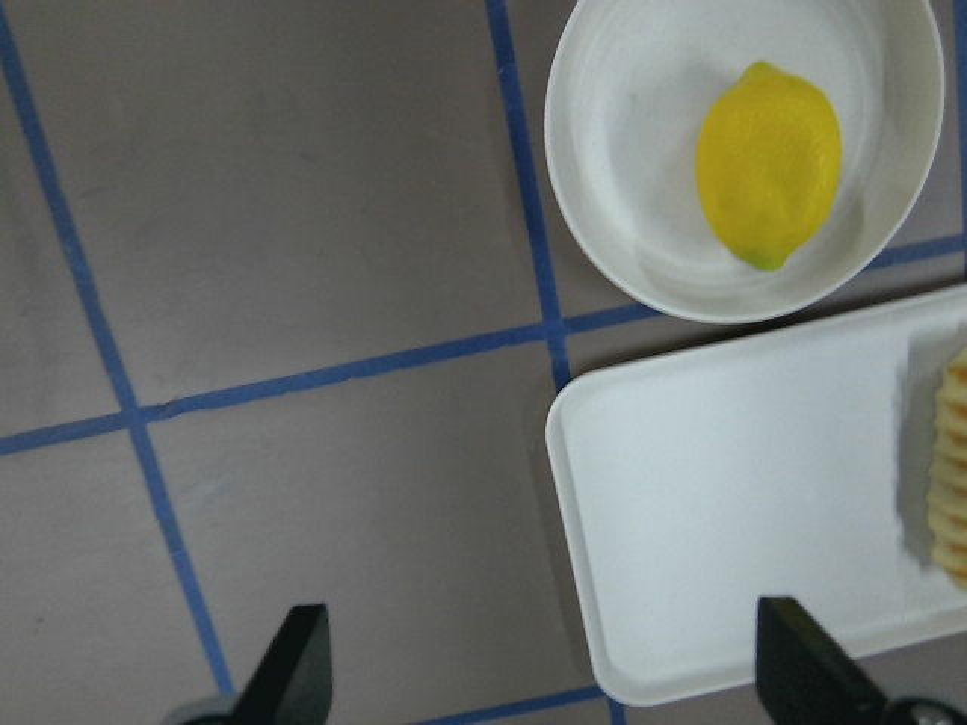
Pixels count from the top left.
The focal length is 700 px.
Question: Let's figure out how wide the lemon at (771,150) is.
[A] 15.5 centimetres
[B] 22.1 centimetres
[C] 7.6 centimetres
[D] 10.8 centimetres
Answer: C

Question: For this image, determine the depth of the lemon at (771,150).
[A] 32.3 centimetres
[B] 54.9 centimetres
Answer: A

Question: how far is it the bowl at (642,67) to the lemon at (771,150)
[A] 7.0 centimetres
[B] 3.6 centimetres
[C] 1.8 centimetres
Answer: A

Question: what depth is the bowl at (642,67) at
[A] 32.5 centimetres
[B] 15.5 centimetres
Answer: A

